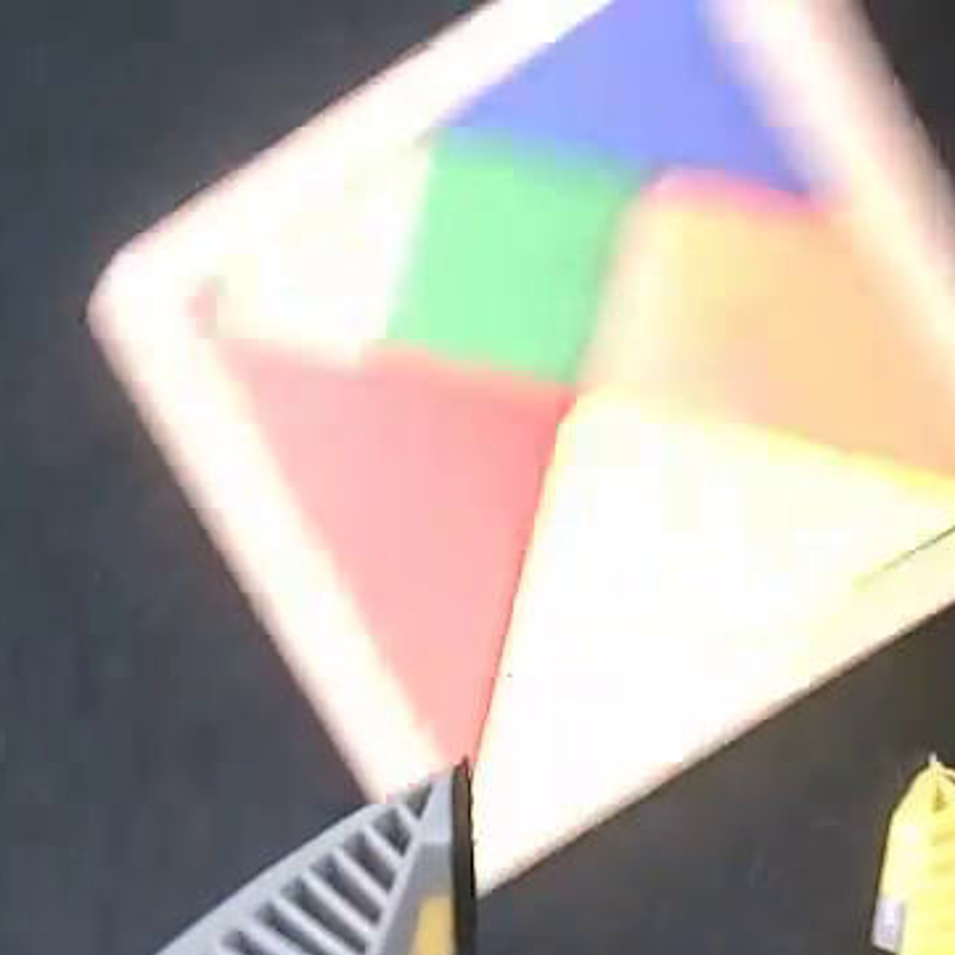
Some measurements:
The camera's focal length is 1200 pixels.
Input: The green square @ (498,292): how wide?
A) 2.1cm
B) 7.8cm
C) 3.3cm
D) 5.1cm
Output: C
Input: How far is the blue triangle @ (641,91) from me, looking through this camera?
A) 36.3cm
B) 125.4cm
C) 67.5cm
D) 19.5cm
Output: D
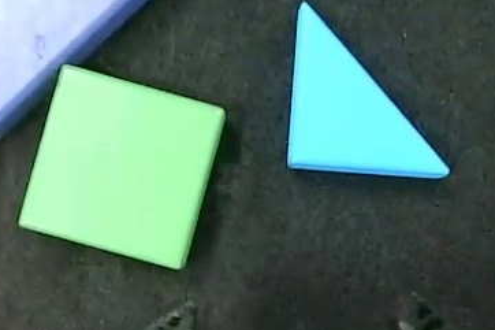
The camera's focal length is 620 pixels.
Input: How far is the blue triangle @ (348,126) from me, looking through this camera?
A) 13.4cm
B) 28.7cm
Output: A
